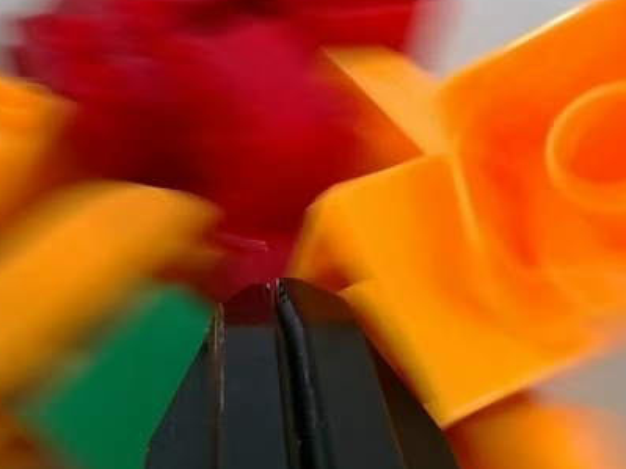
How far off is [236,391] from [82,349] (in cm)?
3.3

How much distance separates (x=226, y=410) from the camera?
63 mm

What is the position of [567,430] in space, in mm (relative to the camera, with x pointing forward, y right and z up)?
(80, 32, -25)

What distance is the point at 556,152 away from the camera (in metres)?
0.078

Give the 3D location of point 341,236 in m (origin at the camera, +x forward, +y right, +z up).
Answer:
(0.086, 0.004, 0.000)

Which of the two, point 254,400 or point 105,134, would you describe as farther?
point 105,134

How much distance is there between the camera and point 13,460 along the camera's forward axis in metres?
0.088

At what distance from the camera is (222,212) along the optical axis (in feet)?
0.356

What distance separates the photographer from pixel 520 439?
7.8 cm

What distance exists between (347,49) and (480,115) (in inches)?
2.06

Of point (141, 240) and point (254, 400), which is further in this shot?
point (141, 240)

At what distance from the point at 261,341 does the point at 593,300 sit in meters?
0.040

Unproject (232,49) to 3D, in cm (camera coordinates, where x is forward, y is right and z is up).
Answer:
(11.4, -1.5, 3.4)

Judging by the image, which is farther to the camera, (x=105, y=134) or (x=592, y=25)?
(x=105, y=134)

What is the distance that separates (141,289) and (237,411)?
36 mm

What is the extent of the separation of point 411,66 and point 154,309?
0.240 feet

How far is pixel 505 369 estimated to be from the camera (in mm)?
78

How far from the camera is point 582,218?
0.077 metres

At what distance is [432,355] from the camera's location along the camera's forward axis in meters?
0.077

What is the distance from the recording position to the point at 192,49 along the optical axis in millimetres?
113
